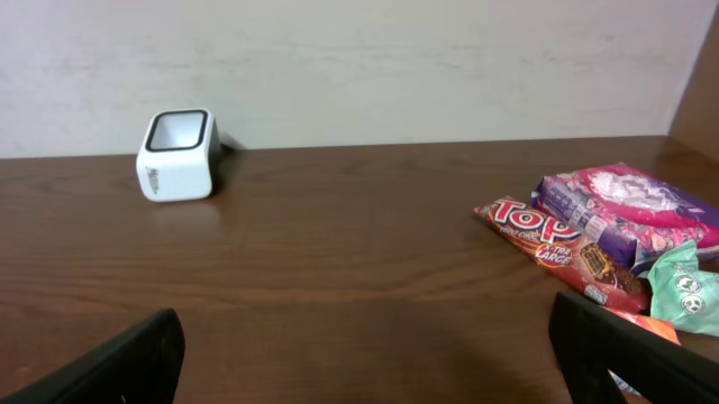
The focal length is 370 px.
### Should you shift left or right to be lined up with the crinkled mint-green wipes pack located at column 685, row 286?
right

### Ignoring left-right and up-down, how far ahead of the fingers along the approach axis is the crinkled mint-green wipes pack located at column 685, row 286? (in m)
0.148 metres

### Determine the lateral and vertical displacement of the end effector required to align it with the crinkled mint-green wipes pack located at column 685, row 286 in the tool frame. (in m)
right by 0.244 metres, then down by 0.099 metres

